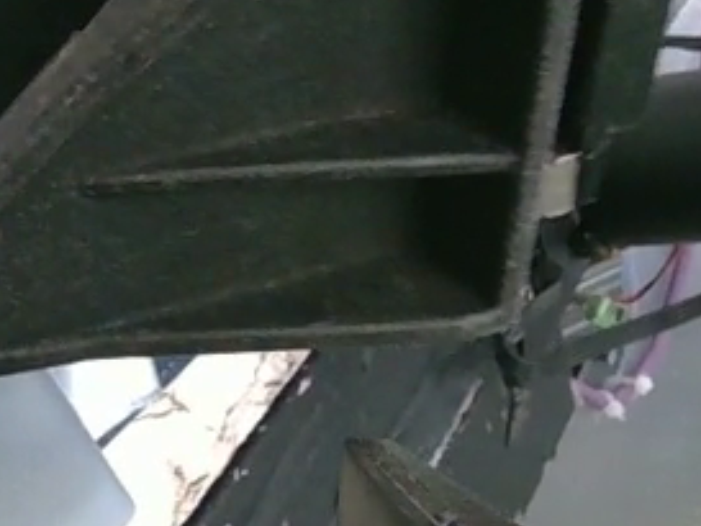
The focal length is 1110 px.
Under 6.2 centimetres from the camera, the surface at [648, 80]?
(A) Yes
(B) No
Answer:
(B)
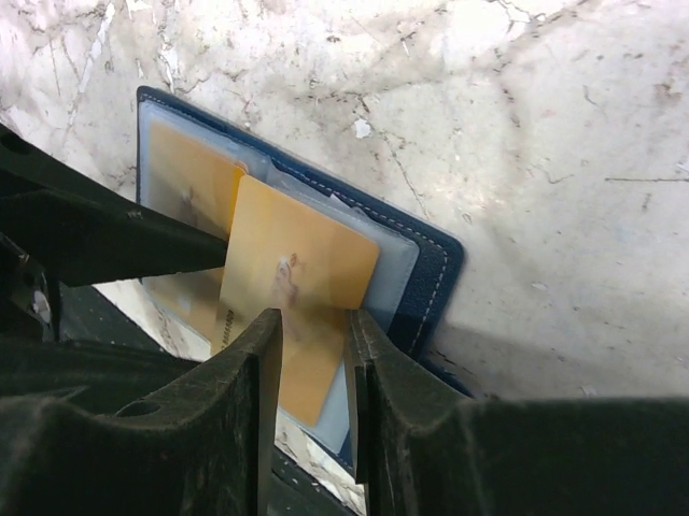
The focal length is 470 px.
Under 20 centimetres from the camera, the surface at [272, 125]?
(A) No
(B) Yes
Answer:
(B)
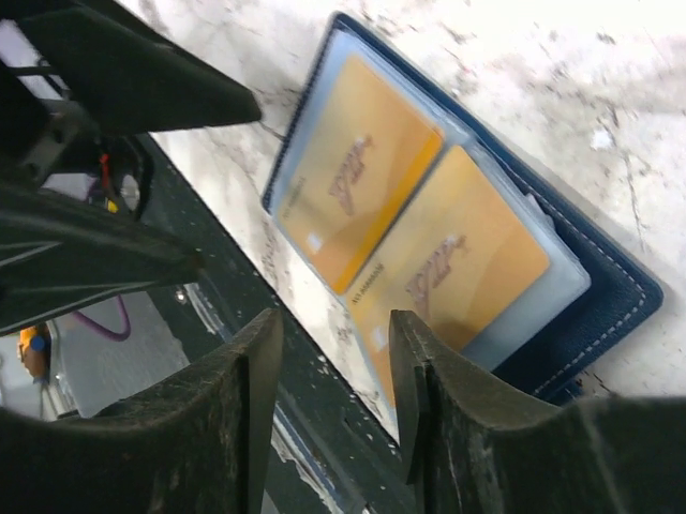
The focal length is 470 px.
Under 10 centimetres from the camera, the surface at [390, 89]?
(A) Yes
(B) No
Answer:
(B)
